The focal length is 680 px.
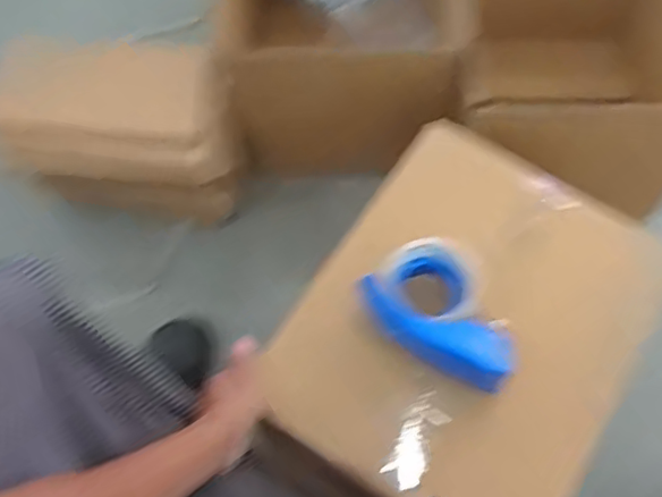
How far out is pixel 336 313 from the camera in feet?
2.28

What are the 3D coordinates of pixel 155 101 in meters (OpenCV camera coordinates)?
(-0.233, -0.195, 0.907)

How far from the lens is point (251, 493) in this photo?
2.257 ft

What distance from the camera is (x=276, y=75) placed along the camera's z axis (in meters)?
0.90

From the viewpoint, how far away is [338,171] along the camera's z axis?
41.54 inches

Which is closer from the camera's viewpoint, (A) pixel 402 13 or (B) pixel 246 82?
(B) pixel 246 82

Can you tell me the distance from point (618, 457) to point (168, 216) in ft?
2.46

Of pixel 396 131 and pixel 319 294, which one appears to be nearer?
pixel 319 294

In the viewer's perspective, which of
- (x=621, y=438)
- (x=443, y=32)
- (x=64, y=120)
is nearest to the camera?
(x=64, y=120)

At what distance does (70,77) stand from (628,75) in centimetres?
90.2

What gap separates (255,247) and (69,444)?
526 mm

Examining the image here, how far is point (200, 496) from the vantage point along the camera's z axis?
66.9 cm

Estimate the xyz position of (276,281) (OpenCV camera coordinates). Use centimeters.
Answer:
(-8.4, 5.1, 103.5)

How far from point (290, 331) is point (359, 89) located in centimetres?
39.0

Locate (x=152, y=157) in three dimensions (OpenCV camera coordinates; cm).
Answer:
(-23.9, -12.3, 91.5)

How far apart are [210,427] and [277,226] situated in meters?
0.49

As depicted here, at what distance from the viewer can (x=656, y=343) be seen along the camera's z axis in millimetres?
1027

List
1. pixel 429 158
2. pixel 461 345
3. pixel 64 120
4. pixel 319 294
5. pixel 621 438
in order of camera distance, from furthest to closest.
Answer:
pixel 621 438, pixel 64 120, pixel 429 158, pixel 319 294, pixel 461 345

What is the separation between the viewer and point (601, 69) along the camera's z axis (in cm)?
117.2

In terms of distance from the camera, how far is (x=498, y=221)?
741mm

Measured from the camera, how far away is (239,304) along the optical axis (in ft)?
3.38

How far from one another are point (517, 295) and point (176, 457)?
37.7 cm

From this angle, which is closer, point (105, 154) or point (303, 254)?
point (105, 154)
